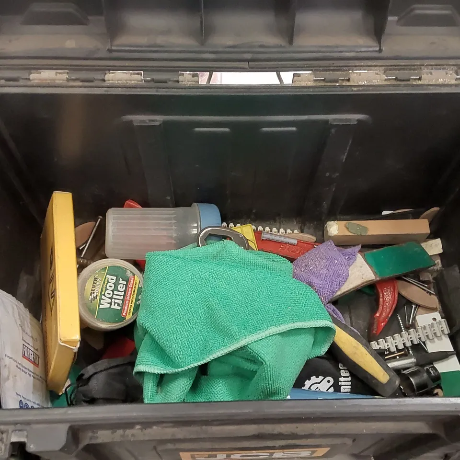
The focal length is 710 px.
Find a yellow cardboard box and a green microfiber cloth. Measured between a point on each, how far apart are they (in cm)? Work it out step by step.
Yellow cardboard box: pixel (59, 291), depth: about 90.3 cm
Green microfiber cloth: pixel (224, 325), depth: about 85.4 cm
Offset across the image: about 21.4 cm
Depth offset = 90.3 - 85.4 = 4.9 cm
Straight-line distance = sqrt(offset across the image^2 + depth offset^2) = sqrt(21.4^2 + 4.9^2) = 22.0 cm
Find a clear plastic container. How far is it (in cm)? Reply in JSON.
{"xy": [155, 228], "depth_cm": 107.1}
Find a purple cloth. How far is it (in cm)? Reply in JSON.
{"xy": [325, 271], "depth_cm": 102.3}
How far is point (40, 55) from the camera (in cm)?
88.6
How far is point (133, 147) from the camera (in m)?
0.979
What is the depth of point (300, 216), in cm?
114.6
